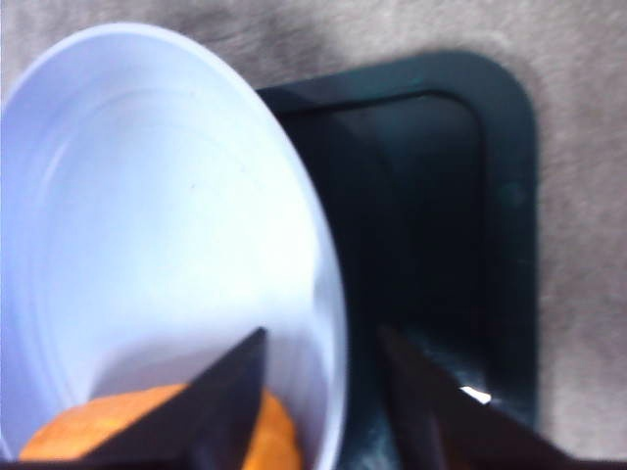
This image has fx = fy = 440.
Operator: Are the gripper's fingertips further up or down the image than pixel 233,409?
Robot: The gripper's fingertips are further up in the image.
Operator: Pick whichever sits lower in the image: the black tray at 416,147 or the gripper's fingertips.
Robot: The gripper's fingertips are lower in the image.
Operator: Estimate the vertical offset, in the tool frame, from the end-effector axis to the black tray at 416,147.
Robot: It's 4.8 centimeters up in the gripper's frame.
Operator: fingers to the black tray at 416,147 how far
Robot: 6.3 centimeters away.
